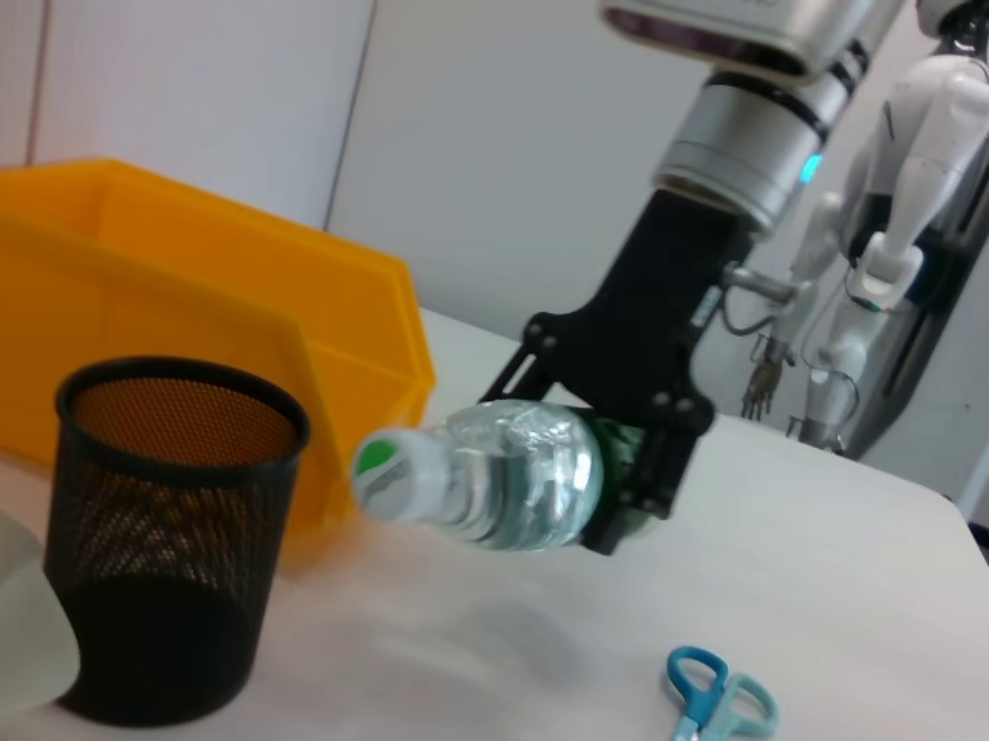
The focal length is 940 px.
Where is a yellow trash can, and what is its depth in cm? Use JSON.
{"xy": [203, 294], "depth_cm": 39.2}
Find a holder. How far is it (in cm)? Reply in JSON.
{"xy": [155, 558], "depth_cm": 30.4}
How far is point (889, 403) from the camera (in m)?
2.038
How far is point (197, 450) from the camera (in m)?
0.365
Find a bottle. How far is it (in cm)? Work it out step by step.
Position in the image: (487, 473)
Endpoints: (479, 403), (479, 547)
Apparent span = 547 - 403 = 144 px
Real span ≈ 5.5 cm
Distance from the camera = focal length × real span / apparent span = 940 × 5.5 / 144 = 35.9 cm
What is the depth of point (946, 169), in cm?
174.5
